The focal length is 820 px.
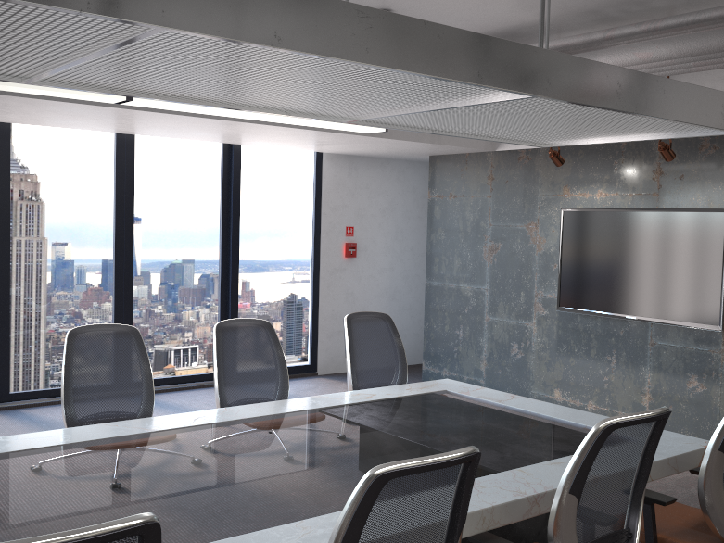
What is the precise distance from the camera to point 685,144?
6718 mm

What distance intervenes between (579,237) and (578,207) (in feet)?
1.08

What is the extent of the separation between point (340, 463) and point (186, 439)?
78 centimetres

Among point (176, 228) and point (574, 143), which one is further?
point (176, 228)

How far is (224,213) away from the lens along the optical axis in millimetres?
8711

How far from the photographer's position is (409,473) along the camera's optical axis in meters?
2.08

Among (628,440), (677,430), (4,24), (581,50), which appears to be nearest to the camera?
(4,24)

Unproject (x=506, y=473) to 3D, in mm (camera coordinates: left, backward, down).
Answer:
(-593, -3359, 830)

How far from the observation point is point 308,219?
9.31 m

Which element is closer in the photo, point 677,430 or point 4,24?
point 4,24

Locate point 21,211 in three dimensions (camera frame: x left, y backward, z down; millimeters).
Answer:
(3075, -7476, -540)

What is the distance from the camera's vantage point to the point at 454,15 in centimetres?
620

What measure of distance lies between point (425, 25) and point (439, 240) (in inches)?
243

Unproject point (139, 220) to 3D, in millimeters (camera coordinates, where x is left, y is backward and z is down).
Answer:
(2197, -8155, -499)

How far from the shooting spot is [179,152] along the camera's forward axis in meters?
8.37

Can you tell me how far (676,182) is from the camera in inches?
267

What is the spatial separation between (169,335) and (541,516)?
5.20 m

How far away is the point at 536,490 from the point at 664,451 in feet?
3.09

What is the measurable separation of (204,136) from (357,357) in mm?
3433

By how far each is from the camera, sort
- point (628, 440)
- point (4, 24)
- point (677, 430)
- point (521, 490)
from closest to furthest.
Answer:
point (4, 24)
point (628, 440)
point (521, 490)
point (677, 430)

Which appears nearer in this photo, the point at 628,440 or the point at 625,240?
the point at 628,440

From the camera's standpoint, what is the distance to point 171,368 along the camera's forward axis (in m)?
8.47

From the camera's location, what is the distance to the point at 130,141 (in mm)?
8032
